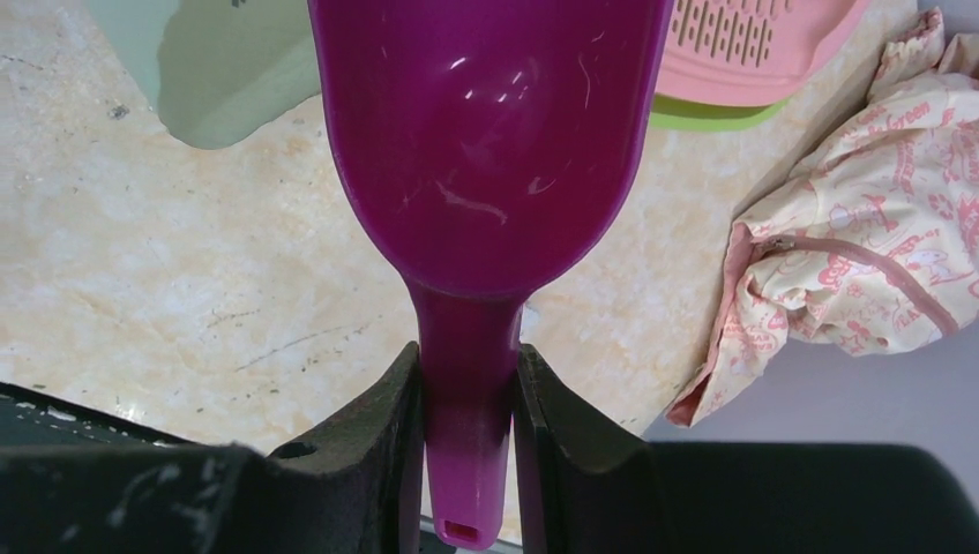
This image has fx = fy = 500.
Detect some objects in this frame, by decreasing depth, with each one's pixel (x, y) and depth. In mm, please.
1. pink floral cloth: [869, 244]; 456 mm
2. green plastic bowl: [667, 112]; 297 mm
3. pink plastic strainer: [718, 52]; 270 mm

